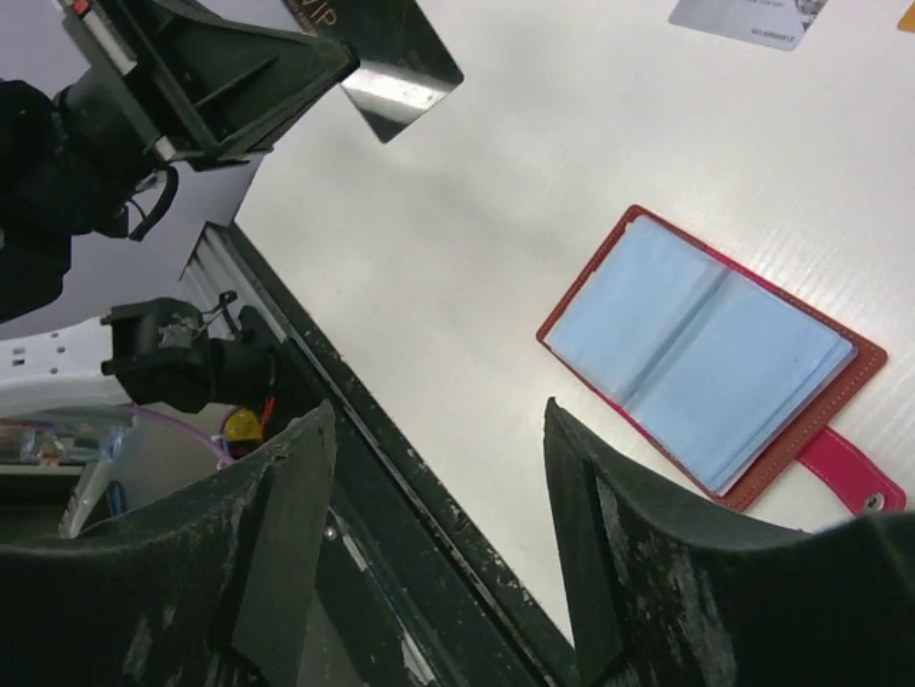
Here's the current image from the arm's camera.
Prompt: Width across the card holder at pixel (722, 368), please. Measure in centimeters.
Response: approx. 10 centimeters

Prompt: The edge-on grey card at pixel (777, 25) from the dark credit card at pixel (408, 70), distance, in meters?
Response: approx. 0.21 meters

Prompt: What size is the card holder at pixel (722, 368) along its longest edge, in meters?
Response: approx. 0.16 meters

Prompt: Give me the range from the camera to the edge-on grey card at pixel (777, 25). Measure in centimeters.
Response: approx. 31 centimeters

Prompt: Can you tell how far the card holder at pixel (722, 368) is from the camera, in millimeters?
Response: approx. 285 millimeters

